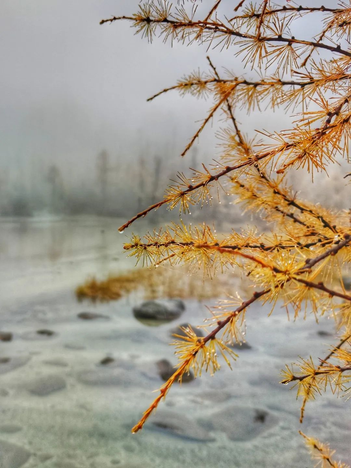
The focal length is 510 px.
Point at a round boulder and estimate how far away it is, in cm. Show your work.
Location: (159, 310)
Opposite edges: (133, 312), (185, 307)
Size in the image = √((185 - 133)² + (312 - 307)²) = 52 px
Real size ≈ 43.3 cm
Distance from the camera = focal length × real size / size in the image = 510 × 43.3 / 52 = 424.7 cm
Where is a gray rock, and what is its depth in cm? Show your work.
Location: (243, 422)
Opposite edges: (211, 422), (277, 422)
Size in the image = 277 - 211 = 66 px
Real size ≈ 42.7 cm
Distance from the camera = focal length × real size / size in the image = 510 × 42.7 / 66 = 330.0 cm
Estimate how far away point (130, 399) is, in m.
3.504
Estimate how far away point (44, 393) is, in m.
3.455
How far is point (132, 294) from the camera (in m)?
4.307
